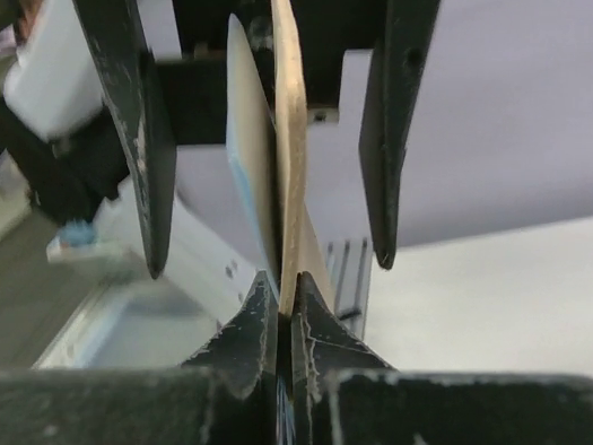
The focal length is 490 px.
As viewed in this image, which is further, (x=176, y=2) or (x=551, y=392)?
(x=176, y=2)

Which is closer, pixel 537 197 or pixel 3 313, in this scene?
pixel 537 197

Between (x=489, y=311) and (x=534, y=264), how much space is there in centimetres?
9.7

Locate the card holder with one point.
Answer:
(290, 122)

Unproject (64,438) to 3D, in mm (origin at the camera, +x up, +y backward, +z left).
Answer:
(-14, -31, 15)

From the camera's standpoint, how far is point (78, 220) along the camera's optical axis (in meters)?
0.44

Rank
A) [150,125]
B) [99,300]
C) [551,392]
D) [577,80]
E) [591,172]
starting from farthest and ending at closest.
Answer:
[99,300], [591,172], [577,80], [150,125], [551,392]

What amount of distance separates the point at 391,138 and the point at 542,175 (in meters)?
0.57

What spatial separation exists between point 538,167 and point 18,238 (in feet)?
13.67

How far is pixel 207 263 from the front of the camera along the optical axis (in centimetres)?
45.9

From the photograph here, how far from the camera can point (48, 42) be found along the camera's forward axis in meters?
0.35

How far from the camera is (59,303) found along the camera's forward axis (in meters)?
2.72

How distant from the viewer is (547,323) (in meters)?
0.55

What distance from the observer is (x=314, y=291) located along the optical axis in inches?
4.83

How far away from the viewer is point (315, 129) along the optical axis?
2.320ft

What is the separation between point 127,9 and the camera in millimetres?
168

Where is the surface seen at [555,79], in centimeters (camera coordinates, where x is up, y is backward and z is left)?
(17.6, -60.2, -31.9)

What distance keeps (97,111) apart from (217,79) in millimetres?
241
